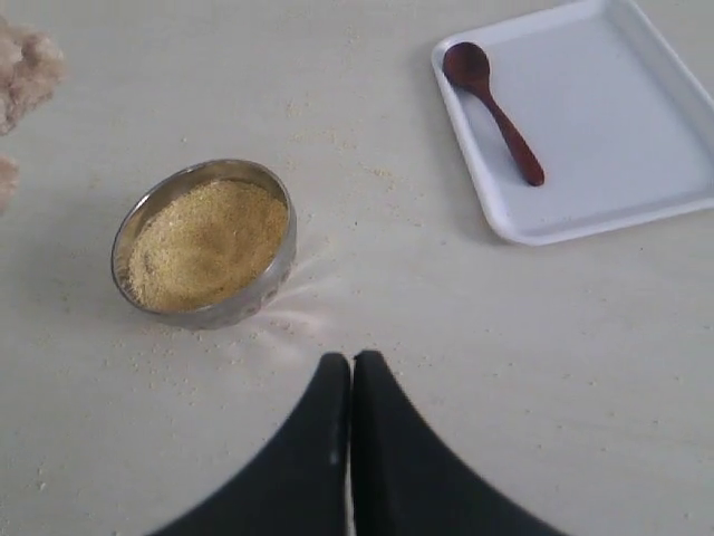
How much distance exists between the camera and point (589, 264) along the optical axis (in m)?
0.396

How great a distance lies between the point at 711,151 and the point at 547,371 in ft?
0.741

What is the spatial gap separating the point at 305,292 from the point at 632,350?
0.232m

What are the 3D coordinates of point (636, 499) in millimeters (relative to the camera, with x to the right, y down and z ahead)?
(157, 142, 309)

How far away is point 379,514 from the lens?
0.212ft

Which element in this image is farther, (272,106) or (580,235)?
(272,106)

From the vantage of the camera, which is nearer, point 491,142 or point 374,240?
point 374,240

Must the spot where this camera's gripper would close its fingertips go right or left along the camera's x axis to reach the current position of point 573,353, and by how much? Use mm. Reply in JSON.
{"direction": "right", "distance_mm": 144}

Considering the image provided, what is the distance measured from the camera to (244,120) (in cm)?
56.7

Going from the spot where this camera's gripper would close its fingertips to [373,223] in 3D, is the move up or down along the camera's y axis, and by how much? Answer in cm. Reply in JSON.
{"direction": "up", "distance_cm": 4.9}

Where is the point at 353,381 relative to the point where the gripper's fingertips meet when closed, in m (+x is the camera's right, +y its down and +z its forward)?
(0.000, -0.007, -0.019)

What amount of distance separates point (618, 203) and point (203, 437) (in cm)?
34.7

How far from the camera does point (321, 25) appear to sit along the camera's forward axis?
0.634 m

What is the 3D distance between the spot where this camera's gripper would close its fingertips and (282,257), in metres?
0.267

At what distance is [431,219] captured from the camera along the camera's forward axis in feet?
1.466

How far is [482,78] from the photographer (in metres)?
0.509

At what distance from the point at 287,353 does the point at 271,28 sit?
41.8 centimetres

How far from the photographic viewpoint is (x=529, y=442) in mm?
337

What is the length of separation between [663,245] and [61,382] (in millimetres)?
461

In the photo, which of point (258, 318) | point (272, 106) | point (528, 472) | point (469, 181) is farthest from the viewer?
point (272, 106)

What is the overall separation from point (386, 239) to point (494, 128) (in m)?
0.144

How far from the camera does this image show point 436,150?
1.603ft

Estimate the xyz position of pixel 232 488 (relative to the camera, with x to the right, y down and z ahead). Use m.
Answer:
(-0.015, 0.030, 0.068)

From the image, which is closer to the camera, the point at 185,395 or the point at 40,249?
the point at 185,395

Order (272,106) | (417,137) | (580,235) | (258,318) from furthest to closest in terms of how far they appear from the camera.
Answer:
1. (272,106)
2. (417,137)
3. (258,318)
4. (580,235)

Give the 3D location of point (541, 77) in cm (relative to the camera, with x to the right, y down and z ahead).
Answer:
(17.2, -15.4, 51.0)

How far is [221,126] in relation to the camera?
569mm
